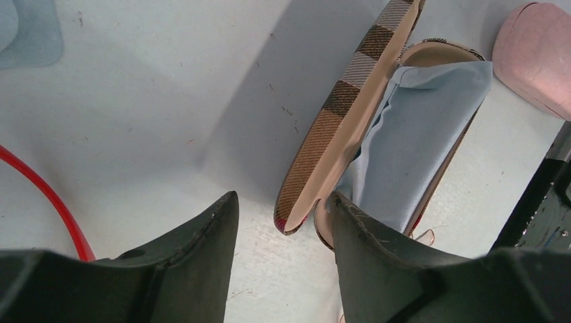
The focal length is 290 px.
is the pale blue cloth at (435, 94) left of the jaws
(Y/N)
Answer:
N
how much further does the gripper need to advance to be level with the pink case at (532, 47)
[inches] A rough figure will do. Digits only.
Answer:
5
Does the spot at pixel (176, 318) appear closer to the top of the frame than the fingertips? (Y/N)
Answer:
N
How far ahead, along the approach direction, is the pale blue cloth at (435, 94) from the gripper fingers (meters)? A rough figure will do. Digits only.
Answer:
0.08
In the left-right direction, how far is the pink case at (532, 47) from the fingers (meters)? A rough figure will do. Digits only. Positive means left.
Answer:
-0.19
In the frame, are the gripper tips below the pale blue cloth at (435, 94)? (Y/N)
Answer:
Y
